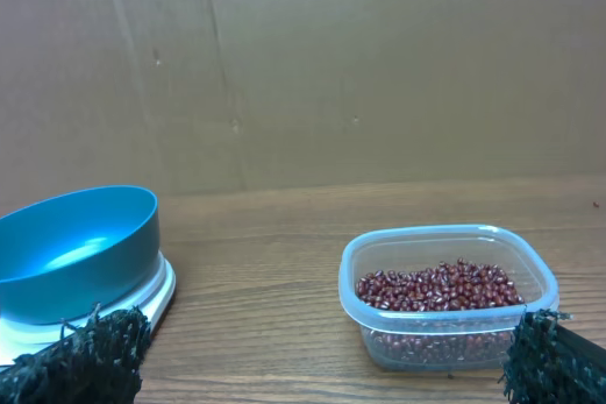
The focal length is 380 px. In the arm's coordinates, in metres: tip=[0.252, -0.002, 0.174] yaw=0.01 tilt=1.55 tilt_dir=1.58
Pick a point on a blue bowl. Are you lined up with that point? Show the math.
Blue bowl: pixel (45, 242)
Where the gripper would land, going straight down: below the picture
Gap right in the picture: about -0.316 m
Gap up in the picture: about 0.263 m
Picture right, in the arm's axes = (cos(yaw), sin(yaw)) = (cos(0.01), sin(0.01)) = (1.000, 0.010)
Picture up, in the arm's axes = (-sin(yaw), cos(yaw)) = (-0.010, 1.000)
Move = gap right * picture right + gap up * picture up = -0.316 * (1.000, 0.010) + 0.263 * (-0.010, 1.000) = (-0.319, 0.260) m
Target = tip + move = (0.252, -0.002) + (-0.319, 0.260) = (-0.067, 0.258) m
Length of the move = sqrt((-0.319)^2 + 0.260^2) = 0.412 m
Lined up (within 0.02 m)? 0.412 >= 0.02, so no
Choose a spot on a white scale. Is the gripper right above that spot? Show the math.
White scale: pixel (12, 339)
Where the gripper would land, going straight down: below the picture
Gap right in the picture: about -0.289 m
Gap up in the picture: about 0.163 m
Picture right, in the arm's axes = (cos(yaw), sin(yaw)) = (cos(0.01), sin(0.01)) = (1.000, 0.010)
Picture up, in the arm's axes = (-sin(yaw), cos(yaw)) = (-0.010, 1.000)
Move = gap right * picture right + gap up * picture up = -0.289 * (1.000, 0.010) + 0.163 * (-0.010, 1.000) = (-0.291, 0.160) m
Target = tip + move = (0.252, -0.002) + (-0.291, 0.160) = (-0.039, 0.158) m
Length of the move = sqrt((-0.291)^2 + 0.160^2) = 0.332 m
Lined up (within 0.02 m)? 0.332 >= 0.02, so no
